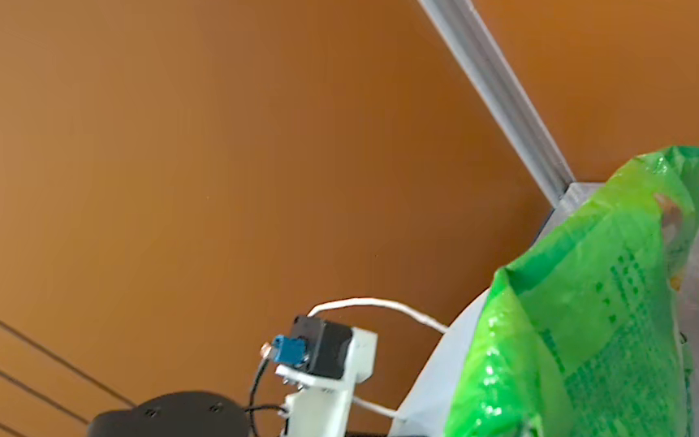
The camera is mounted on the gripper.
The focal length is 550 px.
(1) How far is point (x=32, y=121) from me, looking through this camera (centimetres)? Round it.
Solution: about 59 cm
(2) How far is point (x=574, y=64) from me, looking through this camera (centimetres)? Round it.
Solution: about 73 cm
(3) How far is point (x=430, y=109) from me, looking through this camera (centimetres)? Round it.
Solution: about 81 cm
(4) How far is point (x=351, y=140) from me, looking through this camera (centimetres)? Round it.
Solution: about 75 cm
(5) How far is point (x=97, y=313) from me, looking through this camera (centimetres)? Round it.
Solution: about 63 cm
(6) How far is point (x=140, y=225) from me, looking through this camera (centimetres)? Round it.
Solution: about 64 cm
